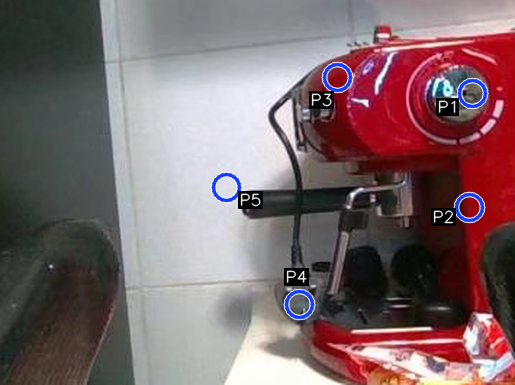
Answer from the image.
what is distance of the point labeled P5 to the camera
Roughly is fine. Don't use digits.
seventy-three centimetres
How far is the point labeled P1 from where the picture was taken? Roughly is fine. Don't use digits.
forty-six centimetres
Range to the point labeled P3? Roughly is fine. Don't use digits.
fifty centimetres
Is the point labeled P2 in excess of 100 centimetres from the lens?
no
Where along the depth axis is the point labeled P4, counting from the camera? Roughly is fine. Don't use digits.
fifty-three centimetres
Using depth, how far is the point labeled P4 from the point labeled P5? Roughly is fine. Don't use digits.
twenty-three centimetres
